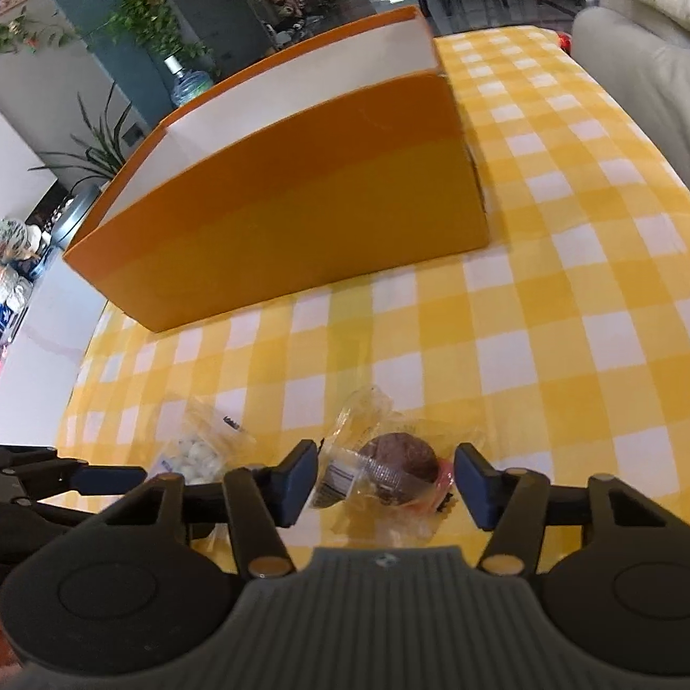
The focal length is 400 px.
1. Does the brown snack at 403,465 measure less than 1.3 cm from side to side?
No.
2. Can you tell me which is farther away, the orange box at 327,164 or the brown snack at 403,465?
It would be the orange box.
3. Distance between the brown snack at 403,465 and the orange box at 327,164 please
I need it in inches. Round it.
Straight line: 6 in.
